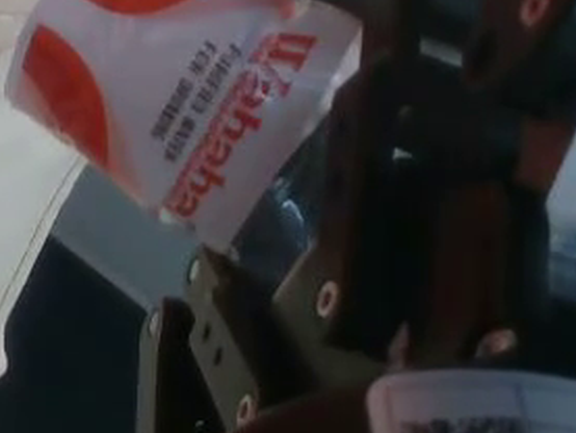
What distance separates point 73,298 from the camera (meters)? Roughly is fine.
I'd estimate 1.35 meters.
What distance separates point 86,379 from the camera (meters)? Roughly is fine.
I'd estimate 1.30 meters.
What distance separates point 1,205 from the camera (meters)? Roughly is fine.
I'd estimate 0.68 meters.
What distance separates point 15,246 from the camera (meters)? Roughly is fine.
I'd estimate 0.75 meters.
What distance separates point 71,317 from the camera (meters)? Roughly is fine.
I'd estimate 1.34 meters.
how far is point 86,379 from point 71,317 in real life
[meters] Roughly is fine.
0.07 meters or so.
